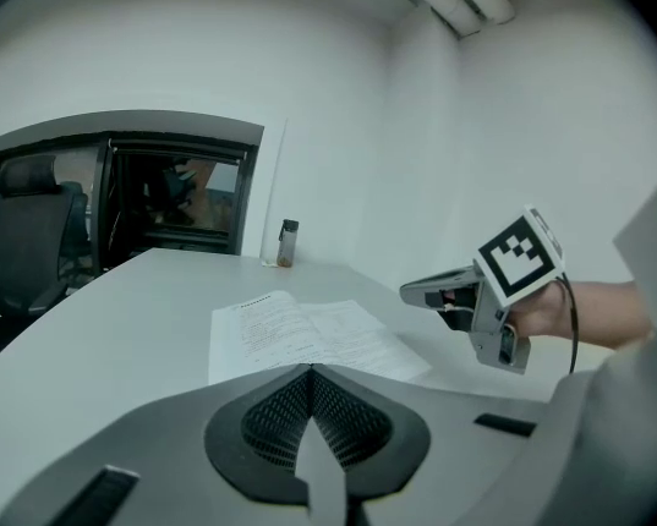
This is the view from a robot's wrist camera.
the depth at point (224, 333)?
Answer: Around 259 mm.
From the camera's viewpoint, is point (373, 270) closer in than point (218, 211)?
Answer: Yes.
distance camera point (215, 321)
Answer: Around 286 mm.
